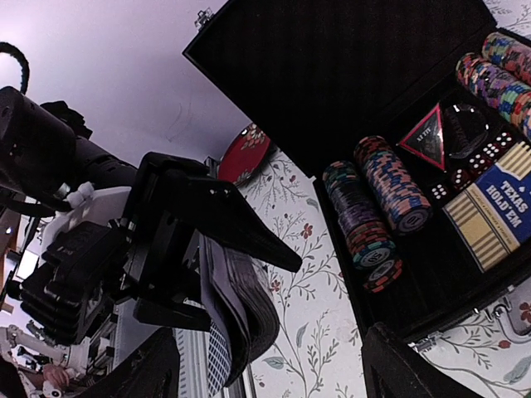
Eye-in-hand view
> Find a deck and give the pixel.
column 241, row 311
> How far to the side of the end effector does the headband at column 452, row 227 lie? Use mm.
can't see any headband
